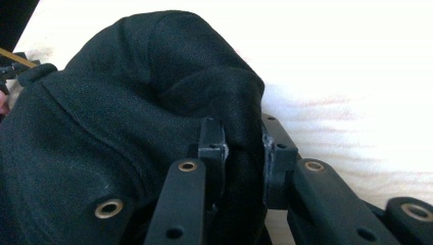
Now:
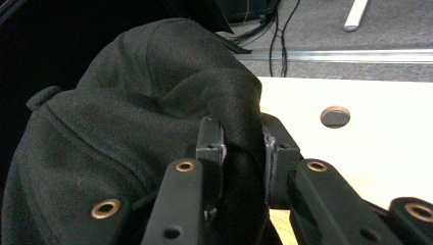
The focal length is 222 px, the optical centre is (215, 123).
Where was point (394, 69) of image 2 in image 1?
out of view
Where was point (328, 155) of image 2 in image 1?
out of view
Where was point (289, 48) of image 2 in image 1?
out of view
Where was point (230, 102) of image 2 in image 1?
moved
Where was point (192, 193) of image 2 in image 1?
on the gripper
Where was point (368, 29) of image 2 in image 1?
out of view
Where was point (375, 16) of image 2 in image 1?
out of view
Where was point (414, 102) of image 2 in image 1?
out of view
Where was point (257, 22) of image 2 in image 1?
out of view
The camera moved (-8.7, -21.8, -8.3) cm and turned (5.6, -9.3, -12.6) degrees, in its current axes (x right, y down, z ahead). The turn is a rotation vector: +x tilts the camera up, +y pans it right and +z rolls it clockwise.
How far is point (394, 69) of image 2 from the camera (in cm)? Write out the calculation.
In image 1: out of view, so can't triangulate
Depth by eye: about 102.9 cm
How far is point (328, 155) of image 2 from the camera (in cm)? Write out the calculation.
In image 1: out of view, so can't triangulate
Depth by eye: about 37.0 cm
